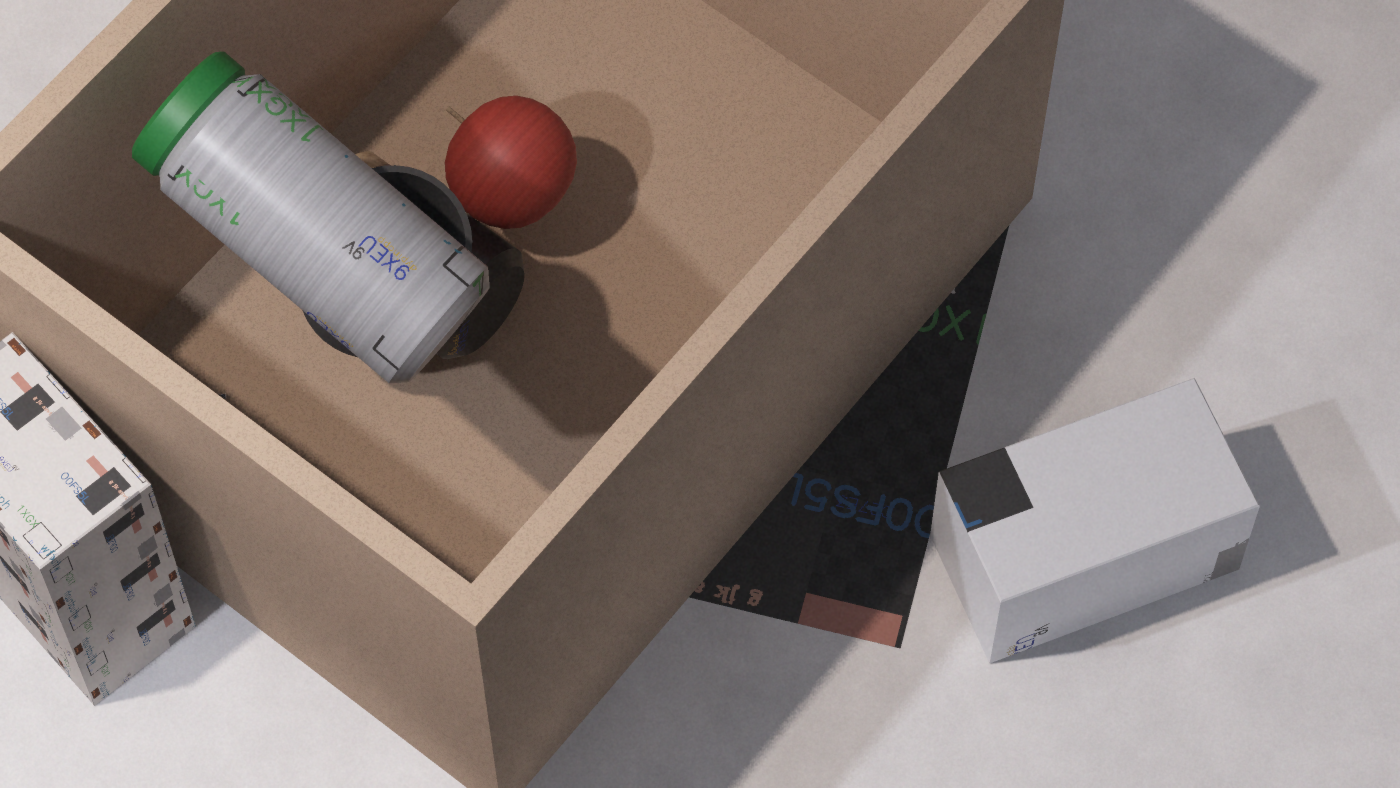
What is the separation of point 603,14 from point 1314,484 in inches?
16.48

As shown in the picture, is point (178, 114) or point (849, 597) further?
point (849, 597)

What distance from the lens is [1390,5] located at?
1.872m

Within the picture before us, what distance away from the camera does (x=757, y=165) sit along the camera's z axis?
1830 millimetres

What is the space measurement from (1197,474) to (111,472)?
1.565 feet

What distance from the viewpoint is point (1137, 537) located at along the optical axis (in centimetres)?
166.8

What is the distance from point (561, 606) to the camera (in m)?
1.573

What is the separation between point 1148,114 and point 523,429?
34.6 cm

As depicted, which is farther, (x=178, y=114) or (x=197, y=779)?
(x=197, y=779)

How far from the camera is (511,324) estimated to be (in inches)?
70.55

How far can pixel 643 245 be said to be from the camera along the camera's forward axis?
5.940 ft

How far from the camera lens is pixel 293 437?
176.6cm

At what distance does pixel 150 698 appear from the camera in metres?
1.712

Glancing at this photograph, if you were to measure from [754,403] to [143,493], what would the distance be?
264 mm

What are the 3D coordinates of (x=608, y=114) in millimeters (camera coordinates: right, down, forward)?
(-45, -136, 1842)

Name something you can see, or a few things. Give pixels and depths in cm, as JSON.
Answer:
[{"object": "jar", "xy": [311, 217], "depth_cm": 157.5}]

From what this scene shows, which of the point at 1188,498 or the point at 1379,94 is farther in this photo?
the point at 1379,94

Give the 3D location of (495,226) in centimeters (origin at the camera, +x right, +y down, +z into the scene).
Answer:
(-9.5, -7.8, 175.9)
